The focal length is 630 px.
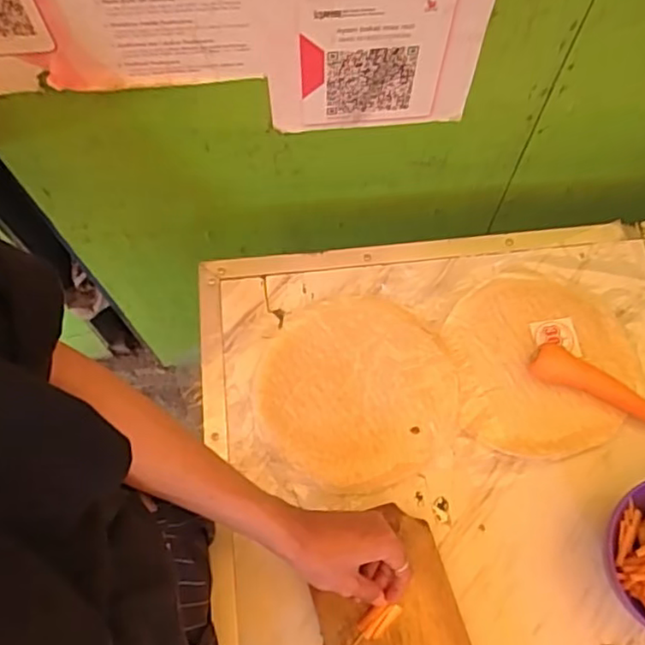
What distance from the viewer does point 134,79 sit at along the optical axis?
24.42 inches

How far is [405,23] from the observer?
23.63 inches

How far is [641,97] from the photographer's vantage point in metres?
0.720

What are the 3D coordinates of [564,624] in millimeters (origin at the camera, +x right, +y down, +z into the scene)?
(240, 301, 619)

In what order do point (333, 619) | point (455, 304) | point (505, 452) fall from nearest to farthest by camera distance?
point (333, 619), point (505, 452), point (455, 304)

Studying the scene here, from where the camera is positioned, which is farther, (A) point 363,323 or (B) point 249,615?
(A) point 363,323

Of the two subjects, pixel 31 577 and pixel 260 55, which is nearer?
pixel 31 577

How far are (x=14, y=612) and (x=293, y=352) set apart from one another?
46.9 centimetres

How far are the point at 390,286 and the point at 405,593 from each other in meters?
0.340

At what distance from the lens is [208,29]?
0.580m

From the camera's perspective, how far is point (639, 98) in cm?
72.3

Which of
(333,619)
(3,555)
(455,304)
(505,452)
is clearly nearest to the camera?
(3,555)

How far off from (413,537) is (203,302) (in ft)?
1.205

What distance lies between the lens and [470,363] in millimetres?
718

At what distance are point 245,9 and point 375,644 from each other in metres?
0.596

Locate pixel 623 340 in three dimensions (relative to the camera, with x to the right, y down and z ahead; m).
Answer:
(0.351, 0.022, 0.735)

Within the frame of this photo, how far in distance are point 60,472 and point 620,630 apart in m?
0.564

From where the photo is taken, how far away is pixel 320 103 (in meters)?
0.681

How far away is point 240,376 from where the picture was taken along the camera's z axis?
2.350 ft

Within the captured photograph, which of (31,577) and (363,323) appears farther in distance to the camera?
(363,323)

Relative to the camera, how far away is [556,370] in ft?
2.292

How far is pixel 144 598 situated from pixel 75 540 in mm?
80

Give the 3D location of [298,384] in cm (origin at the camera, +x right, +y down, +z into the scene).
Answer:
(-2.7, 7.0, 71.1)
